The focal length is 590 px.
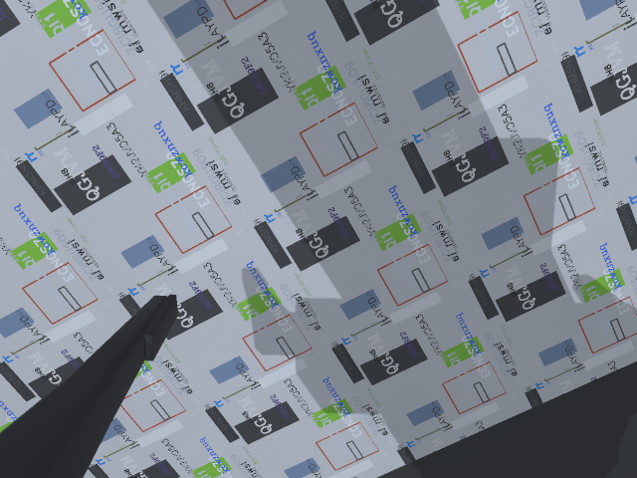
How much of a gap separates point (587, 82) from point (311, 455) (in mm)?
159

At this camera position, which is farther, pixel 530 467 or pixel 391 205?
pixel 530 467

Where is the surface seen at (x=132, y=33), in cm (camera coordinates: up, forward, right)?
(5.7, 16.6, -5.2)

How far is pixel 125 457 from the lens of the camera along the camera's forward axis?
221 millimetres

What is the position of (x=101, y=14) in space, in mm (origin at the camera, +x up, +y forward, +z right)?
(62, 164, -60)

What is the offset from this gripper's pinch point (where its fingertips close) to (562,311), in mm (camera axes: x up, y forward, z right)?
(-9, 75, 63)

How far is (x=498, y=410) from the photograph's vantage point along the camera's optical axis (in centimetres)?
21.9

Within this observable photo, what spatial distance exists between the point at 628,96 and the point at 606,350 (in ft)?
0.292

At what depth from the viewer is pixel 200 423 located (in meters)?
0.216

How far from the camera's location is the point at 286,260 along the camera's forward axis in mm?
193

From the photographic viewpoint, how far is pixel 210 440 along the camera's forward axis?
0.719ft

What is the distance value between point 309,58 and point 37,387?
14.6cm

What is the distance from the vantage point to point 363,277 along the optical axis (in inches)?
7.73

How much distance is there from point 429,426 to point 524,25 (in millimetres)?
141

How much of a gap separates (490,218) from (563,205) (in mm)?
24

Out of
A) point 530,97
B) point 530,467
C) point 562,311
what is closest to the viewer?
point 530,97

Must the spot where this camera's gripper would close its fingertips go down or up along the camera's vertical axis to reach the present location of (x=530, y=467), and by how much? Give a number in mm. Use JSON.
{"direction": "down", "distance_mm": 73}

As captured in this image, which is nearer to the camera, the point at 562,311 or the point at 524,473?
the point at 562,311

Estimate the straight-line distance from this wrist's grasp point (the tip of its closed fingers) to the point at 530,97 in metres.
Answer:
0.086

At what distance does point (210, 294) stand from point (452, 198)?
0.277ft

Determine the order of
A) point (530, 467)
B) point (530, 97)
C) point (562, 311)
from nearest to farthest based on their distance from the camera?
point (530, 97), point (562, 311), point (530, 467)

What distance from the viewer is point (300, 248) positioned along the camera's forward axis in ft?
0.629

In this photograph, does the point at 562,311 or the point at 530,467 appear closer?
the point at 562,311

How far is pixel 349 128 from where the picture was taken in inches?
7.00

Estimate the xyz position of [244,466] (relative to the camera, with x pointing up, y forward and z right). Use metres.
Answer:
(-0.086, 0.224, -0.028)

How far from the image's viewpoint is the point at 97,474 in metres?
0.223
